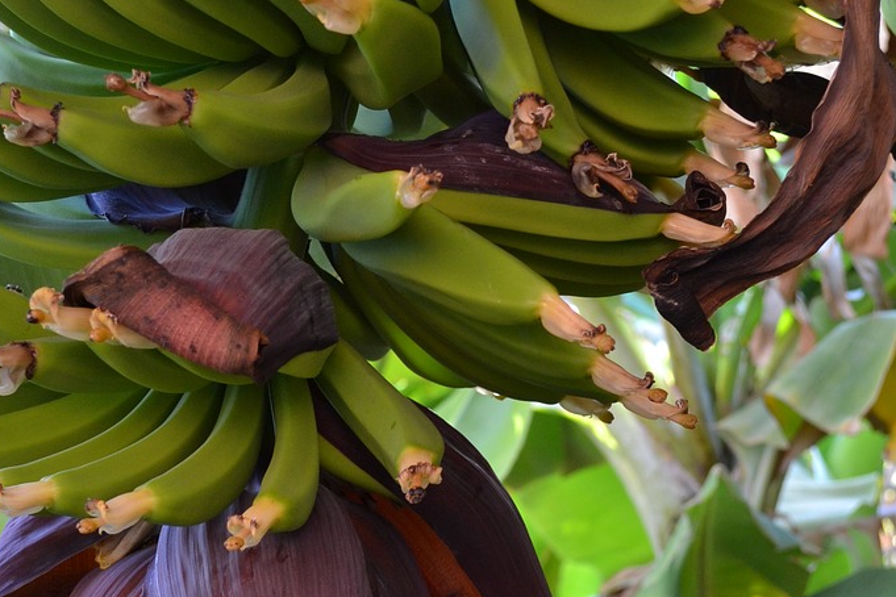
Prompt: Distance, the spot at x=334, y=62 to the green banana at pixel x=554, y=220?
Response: I get 5.4 inches.

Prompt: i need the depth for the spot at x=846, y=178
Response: I'd estimate 30.0 inches.

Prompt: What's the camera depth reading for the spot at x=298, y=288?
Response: About 29.0 inches.

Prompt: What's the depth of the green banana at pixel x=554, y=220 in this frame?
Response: Close to 31.1 inches.

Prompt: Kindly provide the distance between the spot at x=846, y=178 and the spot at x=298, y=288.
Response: 9.7 inches or so.

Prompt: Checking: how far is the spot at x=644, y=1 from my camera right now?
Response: It's 30.4 inches away.

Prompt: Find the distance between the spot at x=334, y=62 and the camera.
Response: The depth is 33.0 inches.

